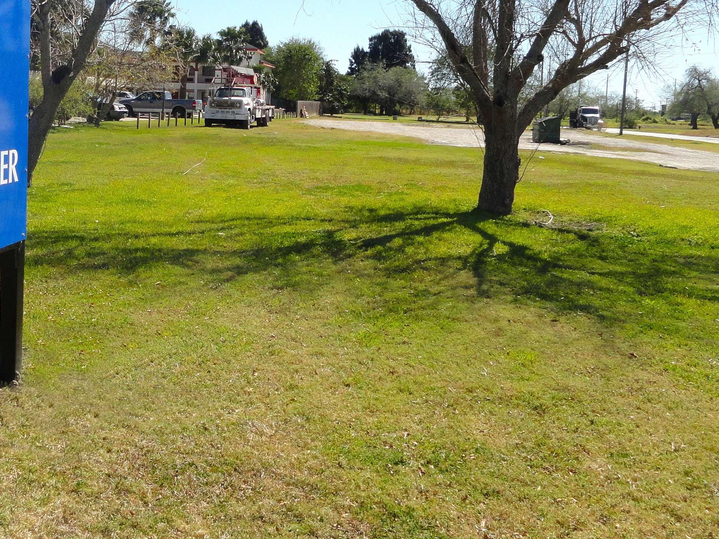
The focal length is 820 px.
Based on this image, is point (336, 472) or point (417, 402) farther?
point (417, 402)

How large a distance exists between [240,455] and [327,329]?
102 inches

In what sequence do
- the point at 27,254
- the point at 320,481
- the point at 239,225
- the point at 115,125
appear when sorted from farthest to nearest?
the point at 115,125 > the point at 239,225 > the point at 27,254 > the point at 320,481

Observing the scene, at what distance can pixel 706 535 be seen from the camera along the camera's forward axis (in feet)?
12.8

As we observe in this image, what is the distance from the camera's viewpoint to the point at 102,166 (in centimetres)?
1845

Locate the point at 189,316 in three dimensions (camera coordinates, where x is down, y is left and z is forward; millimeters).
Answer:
(396, 1439, 6784)

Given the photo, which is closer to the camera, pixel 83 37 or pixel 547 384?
pixel 547 384

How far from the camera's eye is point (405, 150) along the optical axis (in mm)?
27185

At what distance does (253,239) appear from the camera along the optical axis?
33.8 feet

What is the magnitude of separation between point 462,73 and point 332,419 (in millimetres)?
8350

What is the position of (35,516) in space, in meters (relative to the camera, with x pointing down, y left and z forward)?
(1.05, 1.37, 3.40)

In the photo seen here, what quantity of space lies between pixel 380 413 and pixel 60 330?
2.71 meters

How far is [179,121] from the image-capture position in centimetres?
4598

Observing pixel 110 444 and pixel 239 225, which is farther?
pixel 239 225

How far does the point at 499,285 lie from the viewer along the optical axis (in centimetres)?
859

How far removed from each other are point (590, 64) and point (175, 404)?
910cm

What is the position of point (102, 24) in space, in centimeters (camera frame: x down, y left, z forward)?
(-317, 334, 1005)

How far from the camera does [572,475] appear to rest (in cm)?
437

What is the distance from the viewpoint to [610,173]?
2207cm

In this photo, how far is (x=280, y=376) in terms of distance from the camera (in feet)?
18.1

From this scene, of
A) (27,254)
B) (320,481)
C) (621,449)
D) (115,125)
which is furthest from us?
(115,125)

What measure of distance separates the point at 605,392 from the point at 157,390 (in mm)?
2911

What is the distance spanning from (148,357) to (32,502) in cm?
219
